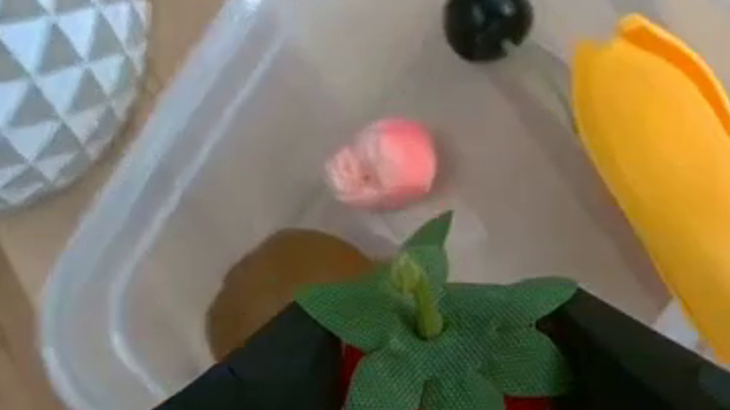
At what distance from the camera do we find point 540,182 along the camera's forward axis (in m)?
0.195

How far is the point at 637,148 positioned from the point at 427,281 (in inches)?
3.45

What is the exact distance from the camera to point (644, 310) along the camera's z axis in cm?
18.7

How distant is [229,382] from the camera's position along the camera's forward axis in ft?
0.231

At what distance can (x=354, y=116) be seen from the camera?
0.690 feet

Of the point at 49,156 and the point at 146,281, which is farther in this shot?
the point at 146,281

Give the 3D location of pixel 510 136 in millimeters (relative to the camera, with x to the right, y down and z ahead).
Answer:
(44, -21, 197)

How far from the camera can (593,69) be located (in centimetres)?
15.5

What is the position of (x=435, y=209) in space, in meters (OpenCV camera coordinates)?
(0.022, 0.001, 0.203)

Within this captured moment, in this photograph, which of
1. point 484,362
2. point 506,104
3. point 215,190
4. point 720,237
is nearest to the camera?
point 484,362

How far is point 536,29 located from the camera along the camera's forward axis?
0.641ft

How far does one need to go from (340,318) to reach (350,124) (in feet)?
0.417

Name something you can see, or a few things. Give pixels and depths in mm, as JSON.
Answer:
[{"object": "red strawberry", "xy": [439, 406], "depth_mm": 84}]

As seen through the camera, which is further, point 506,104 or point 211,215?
point 211,215

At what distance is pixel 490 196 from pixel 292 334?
126 mm

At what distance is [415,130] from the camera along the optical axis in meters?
0.183

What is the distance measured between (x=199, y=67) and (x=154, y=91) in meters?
0.087

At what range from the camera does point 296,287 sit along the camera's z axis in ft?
0.552
